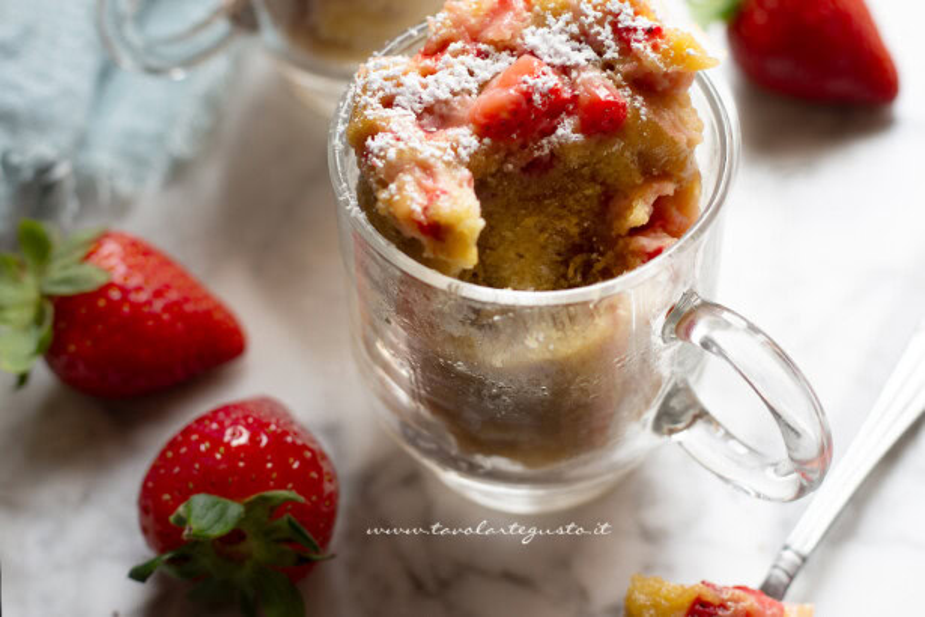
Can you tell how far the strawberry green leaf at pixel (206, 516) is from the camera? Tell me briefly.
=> The strawberry green leaf at pixel (206, 516) appears at a camera distance of 14.0 in.
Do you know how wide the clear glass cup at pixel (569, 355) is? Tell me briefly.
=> The breadth of the clear glass cup at pixel (569, 355) is about 3.9 in.
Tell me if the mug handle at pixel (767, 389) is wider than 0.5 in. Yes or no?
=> yes
